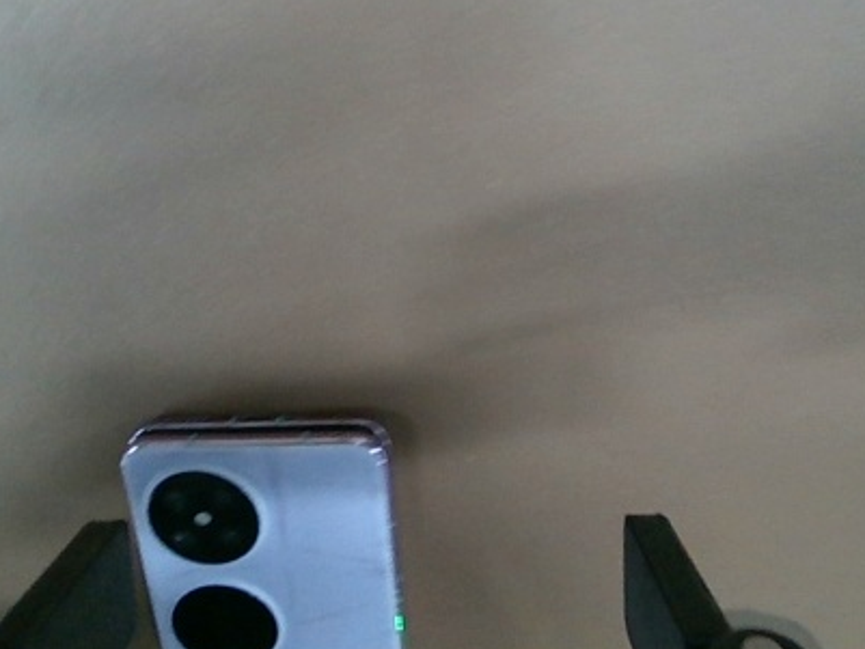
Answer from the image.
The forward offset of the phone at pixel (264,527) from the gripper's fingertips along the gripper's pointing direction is 0.060 meters.
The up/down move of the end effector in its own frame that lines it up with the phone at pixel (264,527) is 0.029 meters down.
